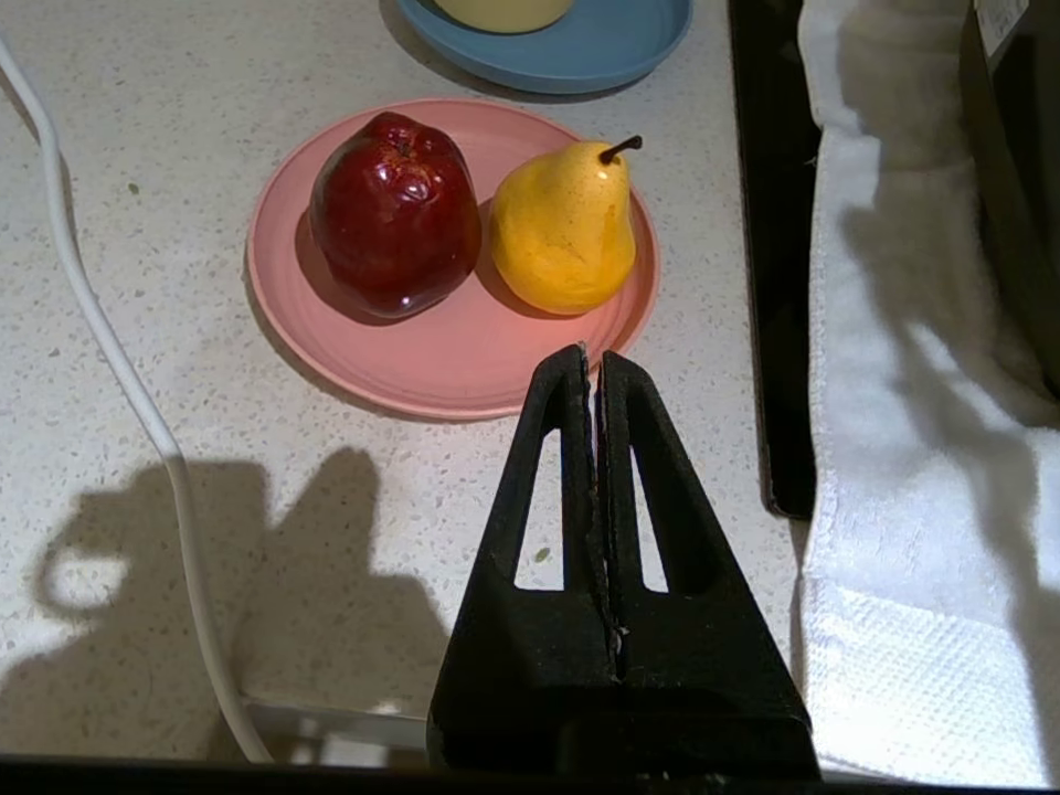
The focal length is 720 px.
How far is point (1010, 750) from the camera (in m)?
0.297
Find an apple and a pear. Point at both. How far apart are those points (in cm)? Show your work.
Apple: at (395, 222), depth ≈ 29.4 cm
Pear: at (562, 233), depth ≈ 32.0 cm
Difference across the image ≈ 7.0 cm
Depth difference = 32.0 - 29.4 = 2.6 cm
Distance = sqrt(difference across the image^2 + depth difference^2) = sqrt(7.0^2 + 2.6^2) = 7.5 cm
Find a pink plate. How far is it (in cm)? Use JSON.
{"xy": [440, 366], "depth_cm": 35.0}
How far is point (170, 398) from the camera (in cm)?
32.8
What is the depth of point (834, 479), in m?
0.333
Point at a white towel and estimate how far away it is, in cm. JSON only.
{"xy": [1009, 572], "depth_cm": 33.3}
